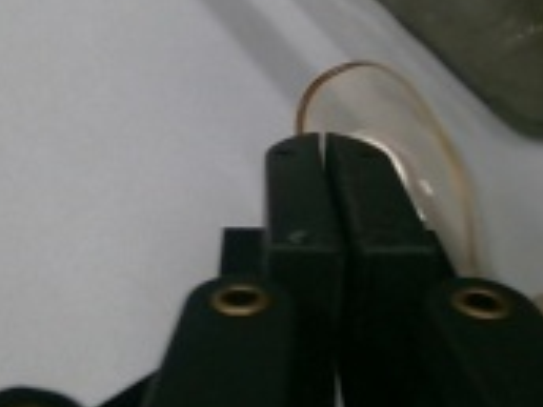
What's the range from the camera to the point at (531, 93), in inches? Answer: I'd estimate 5 in.
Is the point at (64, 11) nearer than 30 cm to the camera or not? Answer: Yes
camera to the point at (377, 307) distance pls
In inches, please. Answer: Maybe 3 in.
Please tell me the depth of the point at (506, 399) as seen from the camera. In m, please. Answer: The point at (506, 399) sits about 0.06 m away.
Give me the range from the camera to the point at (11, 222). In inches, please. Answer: Estimated at 5 in.
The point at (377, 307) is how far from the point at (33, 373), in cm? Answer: Straight line: 7 cm.
